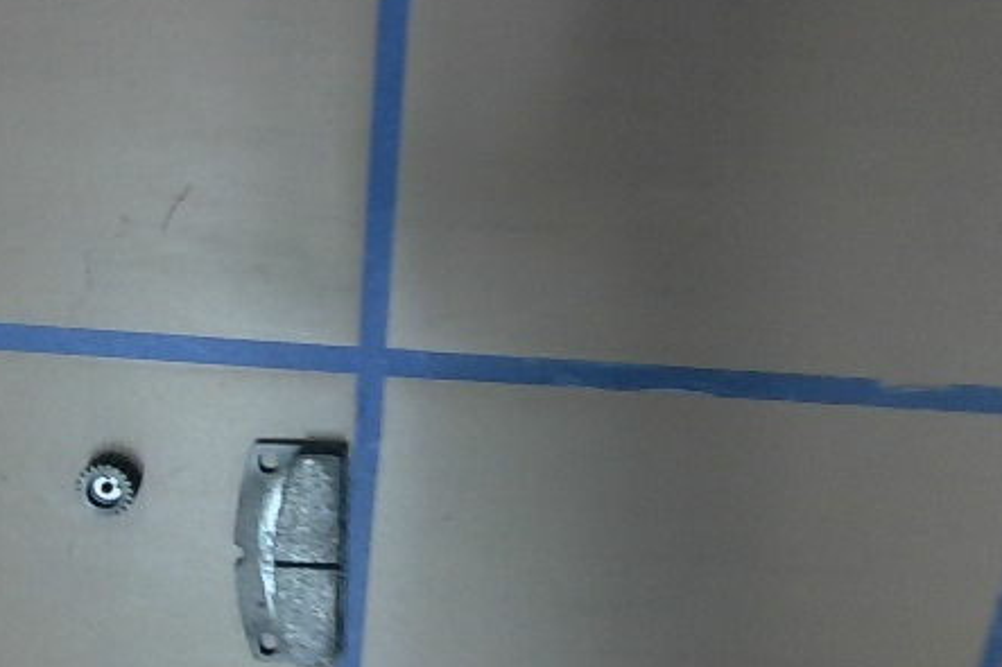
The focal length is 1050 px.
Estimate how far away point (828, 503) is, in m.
0.376
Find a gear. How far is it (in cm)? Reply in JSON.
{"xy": [111, 478], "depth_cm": 37.7}
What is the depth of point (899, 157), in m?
0.341
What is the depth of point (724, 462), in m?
0.374
